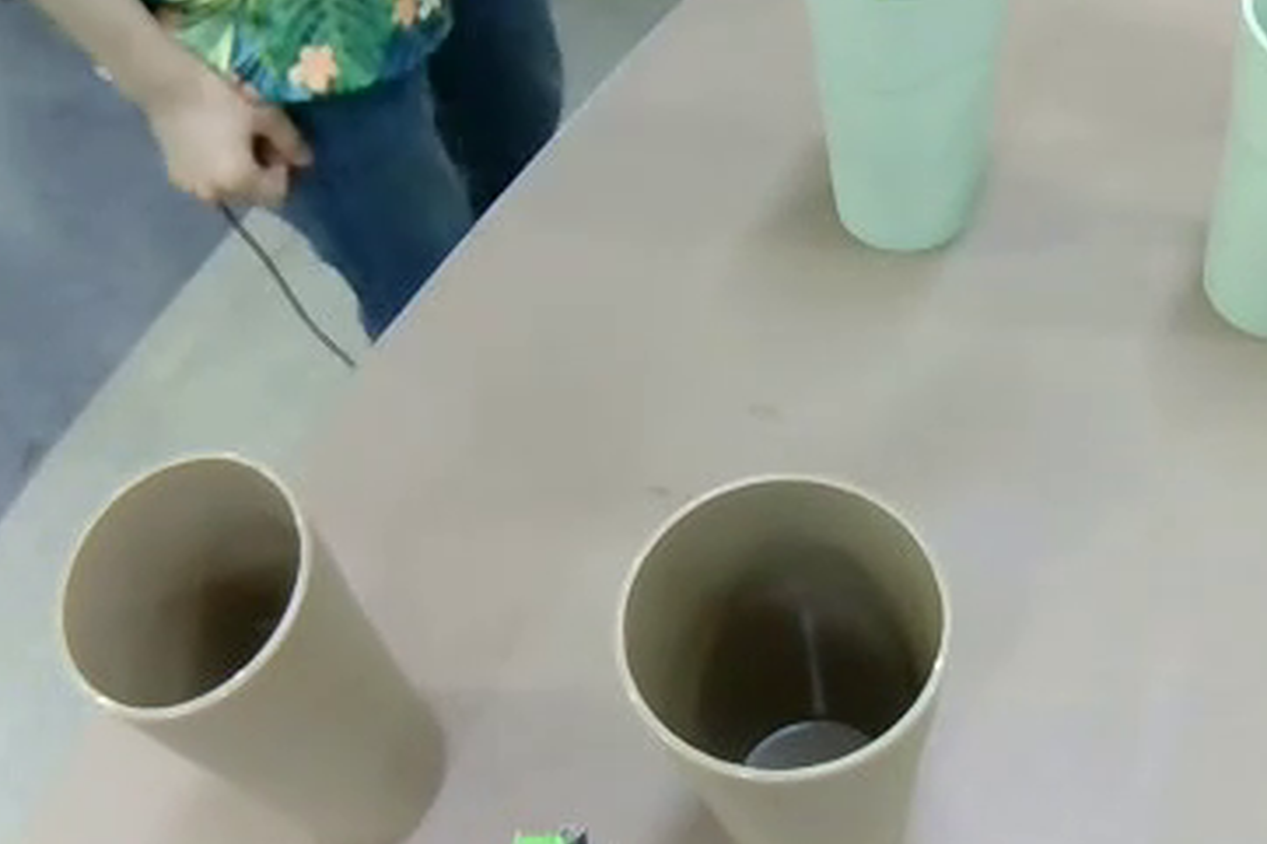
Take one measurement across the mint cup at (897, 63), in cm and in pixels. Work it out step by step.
True span ~ 7.3 cm
Edge pixels: (817, 63), (995, 63)
Span in pixels = 995 - 817 = 178 px
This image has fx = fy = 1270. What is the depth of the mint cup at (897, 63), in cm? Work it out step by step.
Depth = focal length * true span / span in pixels = 1270 * 7.3 / 178 = 52.1 cm
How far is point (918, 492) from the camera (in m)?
0.52
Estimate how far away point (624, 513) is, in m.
0.53
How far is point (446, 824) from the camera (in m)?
0.46
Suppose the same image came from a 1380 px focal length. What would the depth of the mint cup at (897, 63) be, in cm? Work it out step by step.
Depth = focal length * true span / span in pixels = 1380 * 7.3 / 178 = 56.6 cm
